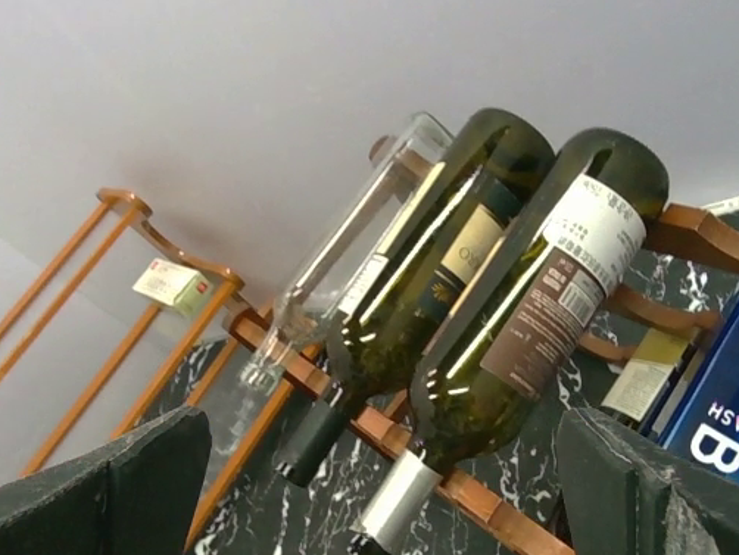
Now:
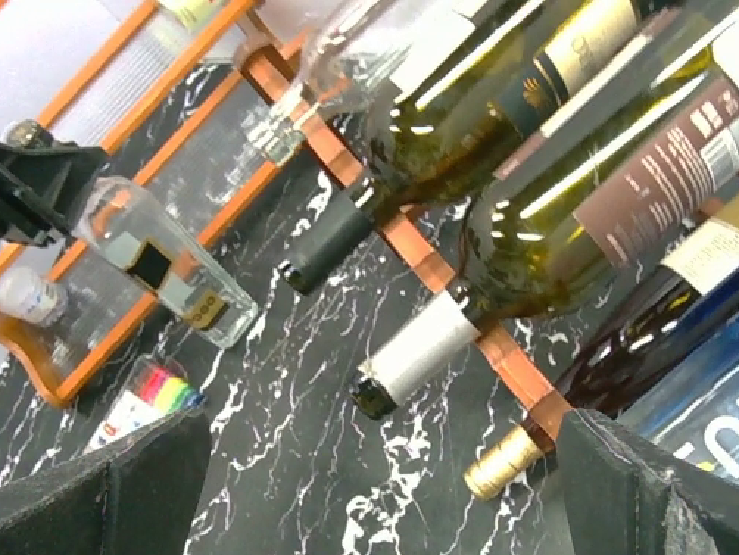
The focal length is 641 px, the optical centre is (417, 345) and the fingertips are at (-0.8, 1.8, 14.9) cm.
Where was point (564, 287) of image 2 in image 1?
[495, 422]
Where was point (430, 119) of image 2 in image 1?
[372, 329]
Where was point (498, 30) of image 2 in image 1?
[406, 257]
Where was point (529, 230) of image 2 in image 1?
[456, 386]
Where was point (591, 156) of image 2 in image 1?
[485, 323]
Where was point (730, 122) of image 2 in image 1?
[572, 277]
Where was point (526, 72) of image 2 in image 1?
[432, 280]
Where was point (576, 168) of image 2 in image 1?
[477, 334]
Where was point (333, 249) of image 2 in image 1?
[319, 443]
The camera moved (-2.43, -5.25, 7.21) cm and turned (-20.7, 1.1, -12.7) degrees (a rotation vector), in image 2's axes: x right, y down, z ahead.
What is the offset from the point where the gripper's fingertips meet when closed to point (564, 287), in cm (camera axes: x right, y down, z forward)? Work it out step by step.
Same point in image 1: (495, 422)
Lens distortion: small
Corrected for the turn = (495, 422) rotated by (20.7, -1.1, 12.7) degrees = (491, 203)
Parallax in y = 203 − 287 = -84 px
Pixels from centre = 203 − 345 = -142 px
Depth = (focal length × move down − pixels from centre × move ahead) / parallax = (641 × (-5.25) − (-142) × 7.21) / (-84) = (-3365.25 − (-1023.82)) / (-84) = -2341.43 / (-84) = 27.9 cm
Right of the camera = (x − centre x) × depth / focal length = (564 − 417) × 27.9 / 641 = 6.4 cm
Down from the camera = (y − centre y) × depth / focal length = (287 − 345) × 27.9 / 641 = -2.5 cm
From the fingertips = (right, down, depth) − fingertips = (6.4, -2.5, 27.9) − (-0.8, 1.8, 14.9) = (7.2, -4.3, 13.0) cm
Would the fingertips close on that exact spot? no
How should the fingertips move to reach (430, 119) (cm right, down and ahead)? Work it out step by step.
Same point in image 1: (372, 329)
Lens distortion: small
Corrected for the turn = (372, 329) rotated by (20.7, -1.1, 12.7) degrees = (388, 74)
Parallax in y = 74 − 119 = -45 px
Pixels from centre = 74 − 345 = -271 px
Depth = (focal length × move down − pixels from centre × move ahead) / parallax = (641 × (-5.25) − (-271) × 7.21) / (-45) = (-3365.25 − (-1953.91)) / (-45) = -1411.34 / (-45) = 31.4 cm
Right of the camera = (x − centre x) × depth / focal length = (430 − 417) × 31.4 / 641 = 0.6 cm
Down from the camera = (y − centre y) × depth / focal length = (119 − 345) × 31.4 / 641 = -11.1 cm
From the fingertips = (right, down, depth) − fingertips = (0.6, -11.1, 31.4) − (-0.8, 1.8, 14.9) = (1.4, -12.9, 16.5) cm
Would the fingertips close on that exact spot? no
